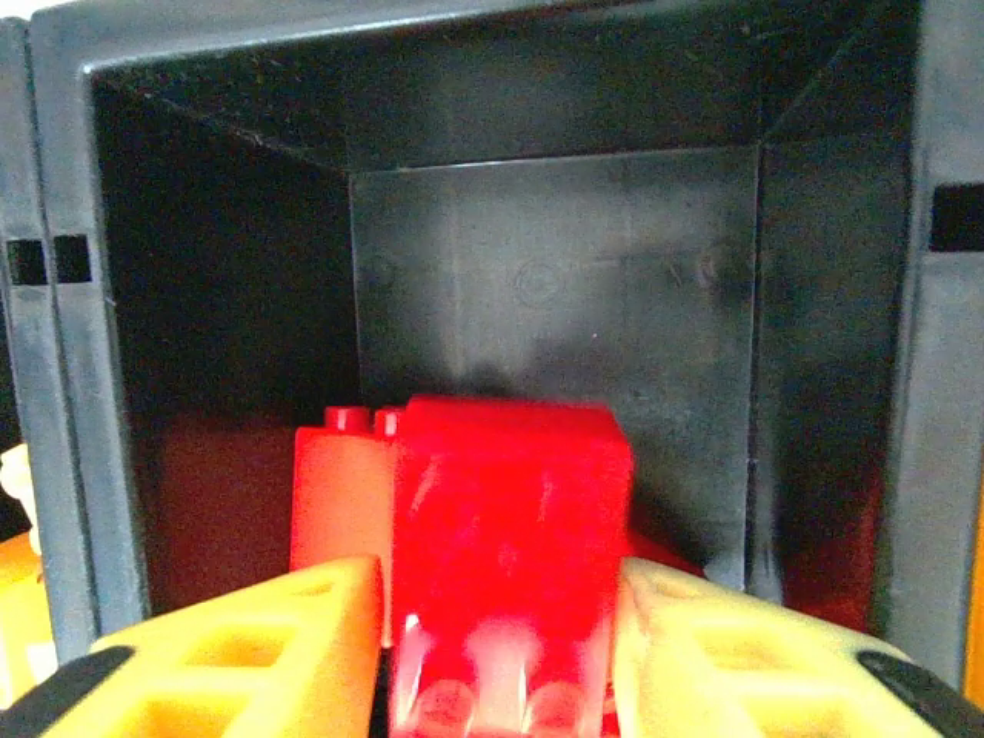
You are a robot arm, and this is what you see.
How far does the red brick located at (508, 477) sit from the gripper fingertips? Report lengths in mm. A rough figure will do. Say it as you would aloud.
Twenty-six millimetres.
